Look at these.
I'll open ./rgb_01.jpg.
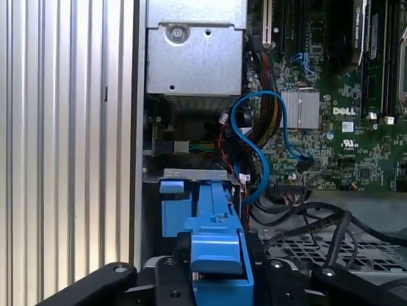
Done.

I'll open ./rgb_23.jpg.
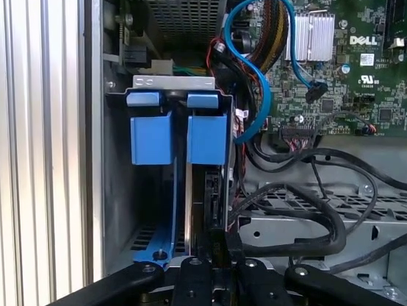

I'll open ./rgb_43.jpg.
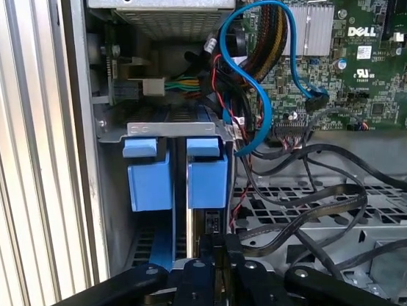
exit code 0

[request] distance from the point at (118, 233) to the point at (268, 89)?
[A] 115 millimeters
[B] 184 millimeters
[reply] [B] 184 millimeters
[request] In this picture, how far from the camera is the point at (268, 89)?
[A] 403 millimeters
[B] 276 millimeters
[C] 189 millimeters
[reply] [B] 276 millimeters
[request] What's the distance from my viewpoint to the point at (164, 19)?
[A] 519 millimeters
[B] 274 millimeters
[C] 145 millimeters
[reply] [C] 145 millimeters
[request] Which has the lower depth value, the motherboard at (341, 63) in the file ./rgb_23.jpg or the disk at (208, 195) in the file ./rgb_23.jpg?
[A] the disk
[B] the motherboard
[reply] [A] the disk
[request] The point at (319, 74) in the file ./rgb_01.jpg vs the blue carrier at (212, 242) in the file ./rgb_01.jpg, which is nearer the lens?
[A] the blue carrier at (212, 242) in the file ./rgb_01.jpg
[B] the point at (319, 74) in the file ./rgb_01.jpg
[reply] [A] the blue carrier at (212, 242) in the file ./rgb_01.jpg
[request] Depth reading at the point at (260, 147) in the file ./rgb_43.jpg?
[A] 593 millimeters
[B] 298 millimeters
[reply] [B] 298 millimeters
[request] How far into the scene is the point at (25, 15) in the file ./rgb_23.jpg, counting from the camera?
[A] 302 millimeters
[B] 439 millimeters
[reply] [A] 302 millimeters
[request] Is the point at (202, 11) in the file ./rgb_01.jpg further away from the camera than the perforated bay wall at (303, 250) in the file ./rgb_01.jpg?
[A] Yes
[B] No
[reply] [B] No
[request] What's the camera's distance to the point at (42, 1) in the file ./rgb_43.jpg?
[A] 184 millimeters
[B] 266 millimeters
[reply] [B] 266 millimeters
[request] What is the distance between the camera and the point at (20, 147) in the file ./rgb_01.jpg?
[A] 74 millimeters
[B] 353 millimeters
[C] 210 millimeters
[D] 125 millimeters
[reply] [B] 353 millimeters
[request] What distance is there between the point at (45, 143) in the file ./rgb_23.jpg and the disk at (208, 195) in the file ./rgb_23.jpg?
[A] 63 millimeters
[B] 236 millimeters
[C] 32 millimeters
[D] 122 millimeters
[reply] [B] 236 millimeters
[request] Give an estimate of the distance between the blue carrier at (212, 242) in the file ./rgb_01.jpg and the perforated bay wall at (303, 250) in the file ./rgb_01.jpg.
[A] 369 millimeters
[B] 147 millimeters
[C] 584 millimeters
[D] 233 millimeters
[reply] [D] 233 millimeters
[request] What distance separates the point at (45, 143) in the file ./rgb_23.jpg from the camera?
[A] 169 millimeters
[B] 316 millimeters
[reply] [B] 316 millimeters
